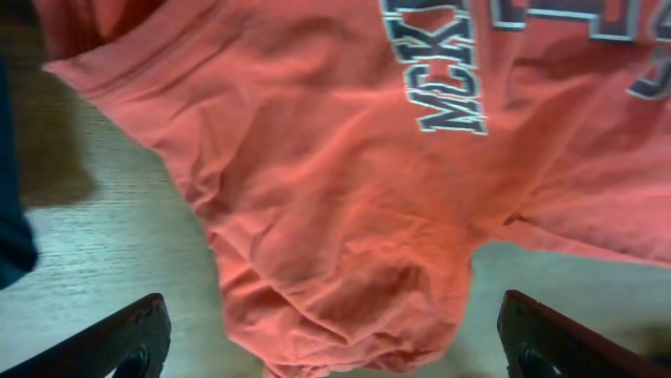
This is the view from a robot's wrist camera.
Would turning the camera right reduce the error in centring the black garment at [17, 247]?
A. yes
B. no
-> B
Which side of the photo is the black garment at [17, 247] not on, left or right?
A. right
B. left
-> A
